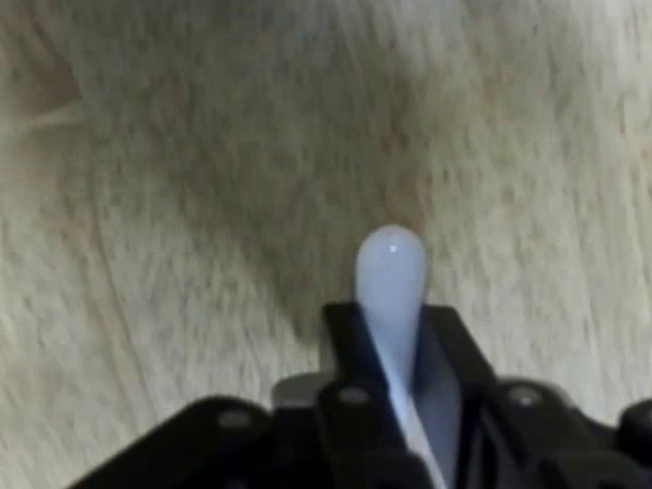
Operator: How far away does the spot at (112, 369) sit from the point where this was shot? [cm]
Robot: 17.9 centimeters
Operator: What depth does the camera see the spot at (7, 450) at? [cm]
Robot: 18.1 centimeters
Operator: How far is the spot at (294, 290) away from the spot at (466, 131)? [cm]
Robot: 4.7 centimeters
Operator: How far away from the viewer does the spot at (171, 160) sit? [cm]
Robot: 16.9 centimeters
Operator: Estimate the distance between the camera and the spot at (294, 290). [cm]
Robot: 17.8 centimeters
